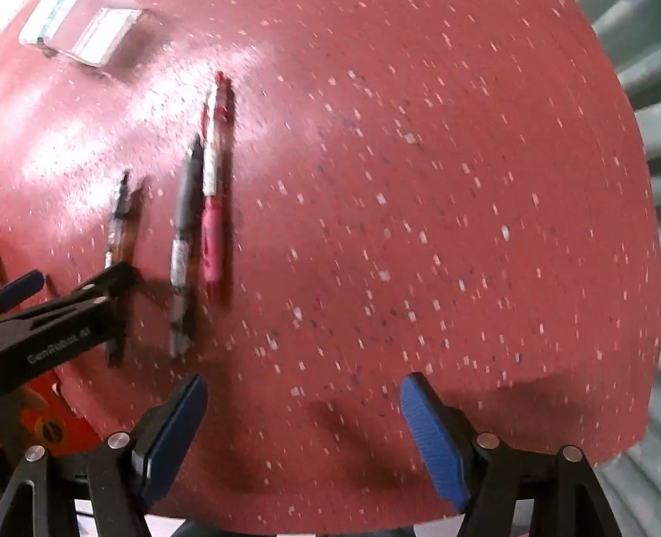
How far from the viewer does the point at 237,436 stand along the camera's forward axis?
21.2 centimetres

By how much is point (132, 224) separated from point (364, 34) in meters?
0.217

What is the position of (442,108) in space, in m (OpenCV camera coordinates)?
(0.074, -0.104, 0.177)

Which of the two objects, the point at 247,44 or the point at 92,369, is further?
the point at 92,369

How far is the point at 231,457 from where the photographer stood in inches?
8.48

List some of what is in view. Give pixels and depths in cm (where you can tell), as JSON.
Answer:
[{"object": "grey pen", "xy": [183, 228], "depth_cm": 18.7}, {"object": "clear plastic box", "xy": [84, 28]}, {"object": "clear pen", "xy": [120, 218]}]

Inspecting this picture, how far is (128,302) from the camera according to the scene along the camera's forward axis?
208 millimetres

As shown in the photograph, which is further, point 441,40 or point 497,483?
point 441,40

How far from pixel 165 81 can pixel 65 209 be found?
143 millimetres

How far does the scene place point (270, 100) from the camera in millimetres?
186

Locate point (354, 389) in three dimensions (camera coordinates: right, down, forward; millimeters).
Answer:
(17, 80, 200)

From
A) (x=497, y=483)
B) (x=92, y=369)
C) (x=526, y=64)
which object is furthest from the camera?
(x=92, y=369)

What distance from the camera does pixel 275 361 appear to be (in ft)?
0.664

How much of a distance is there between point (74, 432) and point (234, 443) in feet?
0.493

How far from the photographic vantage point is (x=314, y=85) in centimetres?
18.3

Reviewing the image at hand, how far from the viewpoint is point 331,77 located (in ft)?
0.595

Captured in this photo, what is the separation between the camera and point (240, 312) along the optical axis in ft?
0.659

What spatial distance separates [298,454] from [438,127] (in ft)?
0.819
